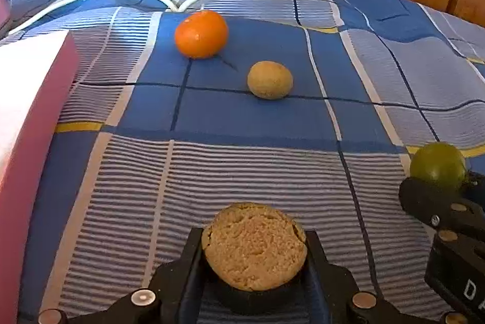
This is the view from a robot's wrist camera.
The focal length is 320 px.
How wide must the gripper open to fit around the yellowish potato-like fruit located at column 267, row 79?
About 2.9 centimetres.
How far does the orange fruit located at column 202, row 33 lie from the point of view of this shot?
About 21.3 centimetres.
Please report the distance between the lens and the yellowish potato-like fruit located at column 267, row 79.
About 19.2 centimetres.
